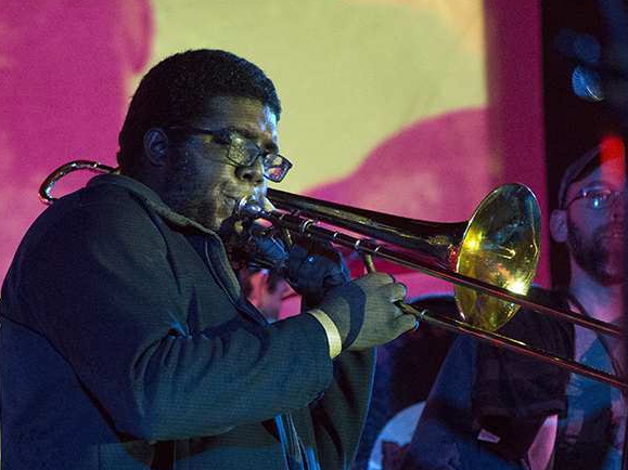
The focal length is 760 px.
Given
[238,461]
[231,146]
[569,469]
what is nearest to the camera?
[238,461]

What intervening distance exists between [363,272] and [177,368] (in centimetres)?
178

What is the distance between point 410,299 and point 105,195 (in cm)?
173

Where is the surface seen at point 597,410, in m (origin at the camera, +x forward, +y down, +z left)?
(2.97, 0.68, -1.08)

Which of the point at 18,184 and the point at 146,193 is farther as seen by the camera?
the point at 18,184

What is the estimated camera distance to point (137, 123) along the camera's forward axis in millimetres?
2244

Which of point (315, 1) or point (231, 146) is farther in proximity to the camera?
point (315, 1)

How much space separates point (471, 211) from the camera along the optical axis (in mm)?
3262

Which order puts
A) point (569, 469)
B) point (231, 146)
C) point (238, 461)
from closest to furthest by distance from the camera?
point (238, 461)
point (231, 146)
point (569, 469)

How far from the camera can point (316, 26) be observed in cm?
329

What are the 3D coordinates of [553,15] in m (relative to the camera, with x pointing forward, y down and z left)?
(3.36, -0.95, -1.03)

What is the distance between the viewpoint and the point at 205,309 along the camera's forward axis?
1.74 metres

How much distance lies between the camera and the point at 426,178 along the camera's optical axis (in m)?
3.26

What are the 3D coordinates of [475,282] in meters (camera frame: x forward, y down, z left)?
(2.02, 0.12, -0.42)

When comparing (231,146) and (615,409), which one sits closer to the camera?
(231,146)

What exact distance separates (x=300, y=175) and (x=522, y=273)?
117 centimetres

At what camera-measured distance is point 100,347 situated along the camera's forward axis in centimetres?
146

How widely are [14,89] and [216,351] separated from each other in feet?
6.74

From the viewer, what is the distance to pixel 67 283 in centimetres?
152

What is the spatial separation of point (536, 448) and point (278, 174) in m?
1.55

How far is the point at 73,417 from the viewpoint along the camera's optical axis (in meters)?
1.57

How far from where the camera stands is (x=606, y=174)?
3227mm

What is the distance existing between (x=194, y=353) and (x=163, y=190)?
0.73m
